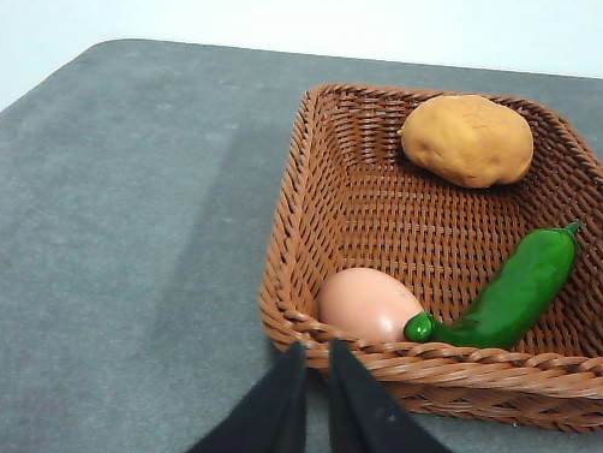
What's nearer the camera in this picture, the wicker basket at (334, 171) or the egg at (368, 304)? egg
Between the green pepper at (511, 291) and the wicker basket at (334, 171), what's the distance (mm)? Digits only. 162
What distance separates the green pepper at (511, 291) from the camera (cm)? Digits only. 27.0
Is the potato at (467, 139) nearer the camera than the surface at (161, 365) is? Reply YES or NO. NO
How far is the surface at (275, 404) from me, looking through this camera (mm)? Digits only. 93
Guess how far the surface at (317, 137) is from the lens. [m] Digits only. 0.368
